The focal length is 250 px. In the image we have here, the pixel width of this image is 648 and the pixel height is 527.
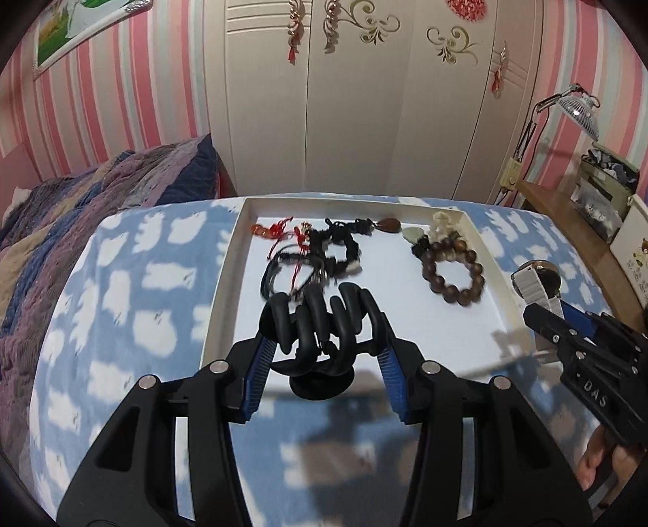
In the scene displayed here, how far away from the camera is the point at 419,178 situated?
1142 millimetres

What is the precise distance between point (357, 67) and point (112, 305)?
102.2 centimetres

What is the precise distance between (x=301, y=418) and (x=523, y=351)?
0.819ft

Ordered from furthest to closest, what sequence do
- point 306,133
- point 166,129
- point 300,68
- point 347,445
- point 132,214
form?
point 166,129 > point 306,133 > point 300,68 > point 132,214 > point 347,445

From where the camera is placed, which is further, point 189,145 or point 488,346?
point 189,145

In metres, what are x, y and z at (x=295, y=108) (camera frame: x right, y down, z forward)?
(-0.109, -0.589, 0.856)

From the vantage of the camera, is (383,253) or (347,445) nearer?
(347,445)

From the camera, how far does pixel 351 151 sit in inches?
40.25

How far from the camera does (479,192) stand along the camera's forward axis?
121.6cm

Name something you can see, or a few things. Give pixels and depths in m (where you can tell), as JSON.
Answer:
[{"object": "patchwork quilt", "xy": [81, 203]}, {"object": "brown wooden bead bracelet", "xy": [452, 272]}, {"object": "lamp", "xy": [577, 110]}, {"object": "red knotted cord", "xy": [280, 231]}, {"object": "reddish-brown pendant", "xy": [389, 224], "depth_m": 0.338}, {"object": "shallow white tray", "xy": [227, 292], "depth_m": 0.237}]

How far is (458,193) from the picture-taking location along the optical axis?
3.997 feet

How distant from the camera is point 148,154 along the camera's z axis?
1006 millimetres

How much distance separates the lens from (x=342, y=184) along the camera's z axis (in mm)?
1138

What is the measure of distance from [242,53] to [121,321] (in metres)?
0.94

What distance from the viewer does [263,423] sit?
0.557ft

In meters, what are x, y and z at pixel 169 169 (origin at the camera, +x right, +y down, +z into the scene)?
(-0.653, -0.379, 0.867)

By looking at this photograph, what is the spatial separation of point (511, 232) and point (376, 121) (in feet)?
2.55

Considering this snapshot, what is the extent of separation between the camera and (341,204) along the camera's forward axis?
1.091 feet
